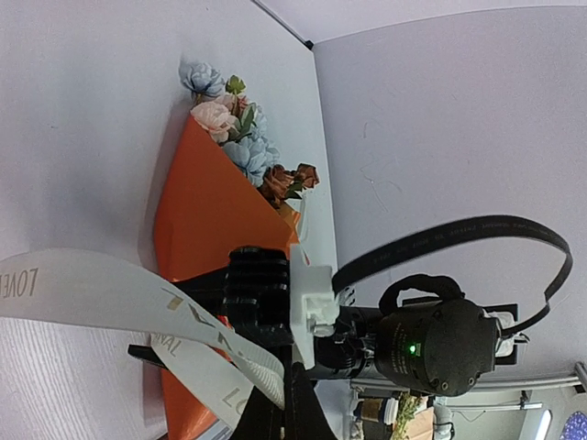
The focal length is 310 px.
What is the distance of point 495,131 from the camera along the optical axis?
651mm

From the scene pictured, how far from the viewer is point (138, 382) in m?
0.28

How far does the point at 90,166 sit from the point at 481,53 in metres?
0.89

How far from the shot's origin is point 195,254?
0.30m

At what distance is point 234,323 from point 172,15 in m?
0.44

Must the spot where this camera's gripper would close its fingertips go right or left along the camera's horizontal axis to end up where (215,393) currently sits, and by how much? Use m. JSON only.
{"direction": "left", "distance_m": 0.033}

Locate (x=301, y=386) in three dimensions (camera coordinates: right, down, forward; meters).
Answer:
(0.004, 0.046, 0.075)

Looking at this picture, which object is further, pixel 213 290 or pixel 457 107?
pixel 457 107

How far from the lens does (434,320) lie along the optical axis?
0.14 metres

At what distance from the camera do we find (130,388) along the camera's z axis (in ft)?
0.90

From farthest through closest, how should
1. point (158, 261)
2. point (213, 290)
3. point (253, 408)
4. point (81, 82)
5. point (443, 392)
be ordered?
point (158, 261) > point (81, 82) > point (213, 290) > point (443, 392) > point (253, 408)

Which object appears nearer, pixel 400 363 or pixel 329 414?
pixel 400 363

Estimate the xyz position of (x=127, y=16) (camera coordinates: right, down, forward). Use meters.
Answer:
(-0.194, -0.241, 0.295)

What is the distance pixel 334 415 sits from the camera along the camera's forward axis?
0.76 m

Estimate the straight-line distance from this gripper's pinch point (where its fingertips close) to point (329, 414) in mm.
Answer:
808

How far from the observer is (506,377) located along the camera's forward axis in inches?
26.03

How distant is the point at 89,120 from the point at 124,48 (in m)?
0.11

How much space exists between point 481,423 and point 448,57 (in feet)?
11.23

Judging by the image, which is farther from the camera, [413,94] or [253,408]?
[413,94]

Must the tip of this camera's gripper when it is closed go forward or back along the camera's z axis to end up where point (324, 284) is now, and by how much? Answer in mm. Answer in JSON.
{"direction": "forward", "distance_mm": 22}

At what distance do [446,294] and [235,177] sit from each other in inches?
8.79

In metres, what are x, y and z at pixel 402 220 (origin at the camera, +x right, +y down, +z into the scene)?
(0.310, 0.016, 0.794)

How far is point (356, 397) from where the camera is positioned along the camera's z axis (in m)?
0.89

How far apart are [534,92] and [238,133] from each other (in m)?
0.76

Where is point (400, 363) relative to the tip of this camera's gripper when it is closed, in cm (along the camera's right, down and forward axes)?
(6.5, 3.3, 6.3)

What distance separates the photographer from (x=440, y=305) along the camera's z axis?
15.0 centimetres

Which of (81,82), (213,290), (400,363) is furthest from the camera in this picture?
(81,82)
